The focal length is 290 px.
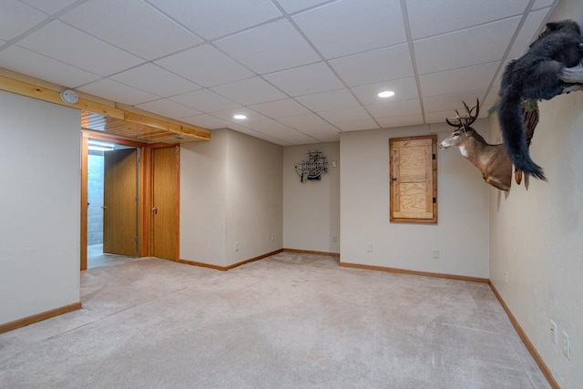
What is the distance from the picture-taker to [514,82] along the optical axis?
1.33 m

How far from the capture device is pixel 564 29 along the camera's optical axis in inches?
54.7

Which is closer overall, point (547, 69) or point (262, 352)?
point (547, 69)

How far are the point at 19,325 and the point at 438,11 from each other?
421 centimetres

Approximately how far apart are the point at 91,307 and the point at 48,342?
2.57ft

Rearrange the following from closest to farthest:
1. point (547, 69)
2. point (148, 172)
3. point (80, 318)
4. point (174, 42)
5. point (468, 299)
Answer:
point (547, 69)
point (174, 42)
point (80, 318)
point (468, 299)
point (148, 172)

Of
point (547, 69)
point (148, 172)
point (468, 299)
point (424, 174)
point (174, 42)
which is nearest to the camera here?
point (547, 69)

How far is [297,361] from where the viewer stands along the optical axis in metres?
2.20

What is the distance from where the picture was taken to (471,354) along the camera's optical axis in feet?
7.53

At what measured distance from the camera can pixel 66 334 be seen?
2596 mm

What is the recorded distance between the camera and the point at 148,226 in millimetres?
5738

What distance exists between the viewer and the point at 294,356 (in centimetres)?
226

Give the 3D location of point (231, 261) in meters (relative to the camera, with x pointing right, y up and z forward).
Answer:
(-1.01, -1.14, 4.93)

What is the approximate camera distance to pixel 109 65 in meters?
2.48

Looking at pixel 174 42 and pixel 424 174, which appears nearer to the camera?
pixel 174 42

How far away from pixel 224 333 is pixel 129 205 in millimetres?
4216

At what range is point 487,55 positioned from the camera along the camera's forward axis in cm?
232

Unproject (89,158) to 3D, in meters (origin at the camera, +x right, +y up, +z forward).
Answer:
(-5.19, 0.94, 7.54)

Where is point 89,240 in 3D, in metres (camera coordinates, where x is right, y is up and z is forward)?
(-4.95, -1.14, 7.19)

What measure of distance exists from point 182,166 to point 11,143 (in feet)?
8.80

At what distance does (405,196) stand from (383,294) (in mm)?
1722

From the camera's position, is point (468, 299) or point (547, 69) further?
point (468, 299)

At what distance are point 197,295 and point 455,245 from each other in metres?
3.71
